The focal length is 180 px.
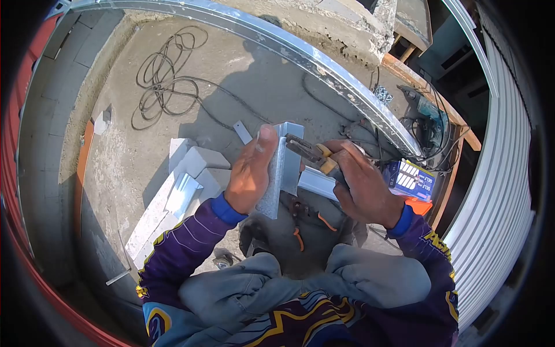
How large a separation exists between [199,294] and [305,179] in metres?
0.496

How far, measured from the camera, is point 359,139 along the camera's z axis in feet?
1.919

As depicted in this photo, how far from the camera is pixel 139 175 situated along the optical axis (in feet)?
2.433

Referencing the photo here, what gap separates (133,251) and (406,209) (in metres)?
0.889

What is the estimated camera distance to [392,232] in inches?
9.00

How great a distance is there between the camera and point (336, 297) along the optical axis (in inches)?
10.63

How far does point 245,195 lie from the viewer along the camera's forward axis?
0.222 meters

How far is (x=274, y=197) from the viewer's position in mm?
245

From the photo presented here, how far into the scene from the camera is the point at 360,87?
0.375m

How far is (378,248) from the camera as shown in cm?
57.3

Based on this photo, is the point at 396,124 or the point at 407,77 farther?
the point at 407,77

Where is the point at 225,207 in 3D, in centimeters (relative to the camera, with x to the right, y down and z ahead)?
(-6.2, 5.0, 23.1)

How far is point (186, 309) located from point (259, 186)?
21.6cm

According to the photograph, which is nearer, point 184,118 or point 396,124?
point 396,124

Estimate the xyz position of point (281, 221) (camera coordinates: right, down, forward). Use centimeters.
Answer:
(3.6, 18.5, 62.3)

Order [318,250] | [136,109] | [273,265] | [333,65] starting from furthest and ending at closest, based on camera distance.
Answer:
[136,109]
[318,250]
[273,265]
[333,65]

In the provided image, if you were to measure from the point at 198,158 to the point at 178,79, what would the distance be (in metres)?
0.527

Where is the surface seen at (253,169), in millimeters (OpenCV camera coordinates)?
(-21, 0, 207)

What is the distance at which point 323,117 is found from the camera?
61.1cm

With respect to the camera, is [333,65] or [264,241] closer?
[333,65]

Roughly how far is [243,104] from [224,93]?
10.8cm

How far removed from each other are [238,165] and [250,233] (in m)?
0.444

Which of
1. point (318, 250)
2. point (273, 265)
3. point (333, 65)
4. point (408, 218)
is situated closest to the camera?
point (408, 218)
